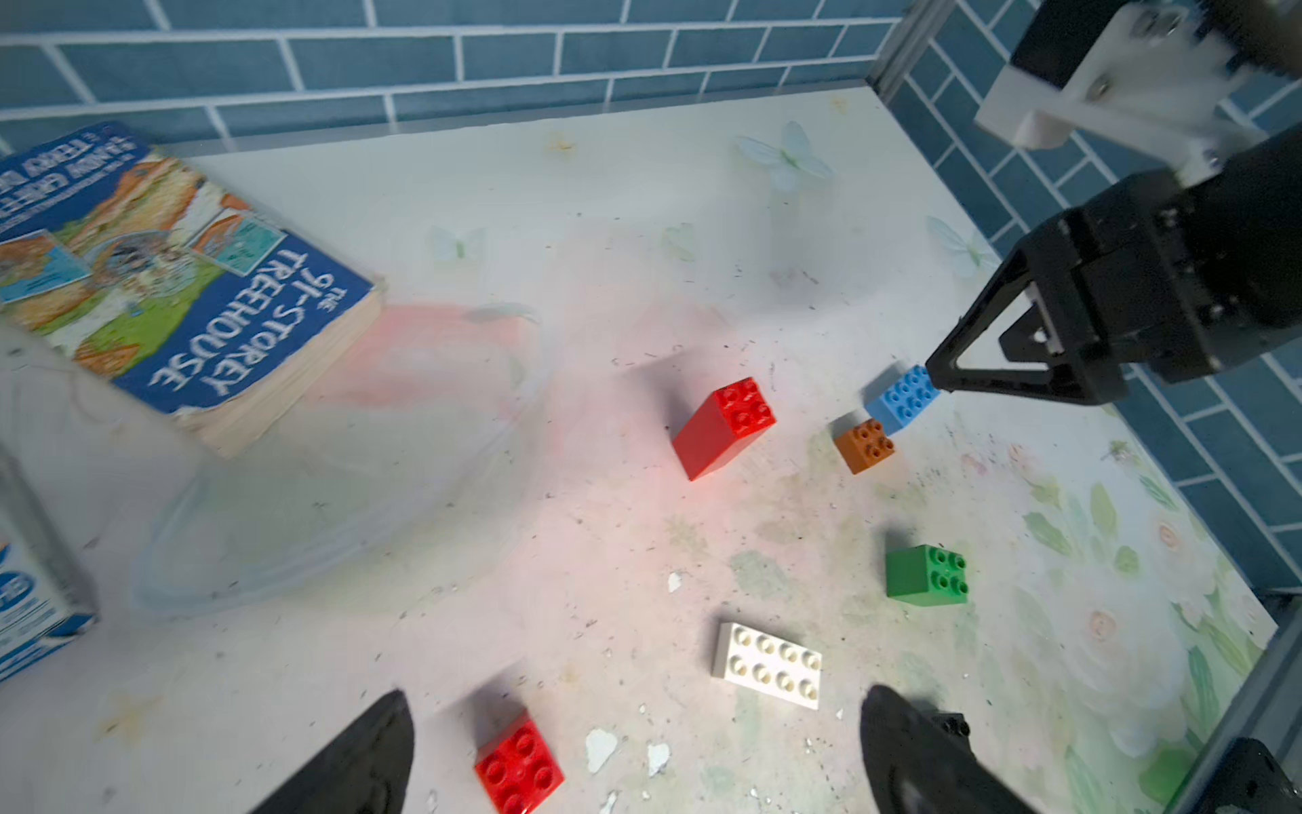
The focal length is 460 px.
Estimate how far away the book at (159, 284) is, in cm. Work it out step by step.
True size ≈ 13.4 cm
Opposite edges: (100, 377), (221, 187)
Size in the image = √((221 - 100)² + (377 - 187)²) = 225 px
Depth = focal length · true size / size in the image = 460 · 13.4 / 225 = 27.4 cm
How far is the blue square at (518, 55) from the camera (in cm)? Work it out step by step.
True size ≈ 8.0 cm
Opposite edges: (462, 58), (554, 54)
Size in the image = √((554 - 462)² + (58 - 54)²) = 92 px
Depth = focal length · true size / size in the image = 460 · 8.0 / 92 = 40.0 cm
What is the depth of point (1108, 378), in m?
0.166
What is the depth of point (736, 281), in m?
0.411
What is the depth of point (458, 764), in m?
0.242
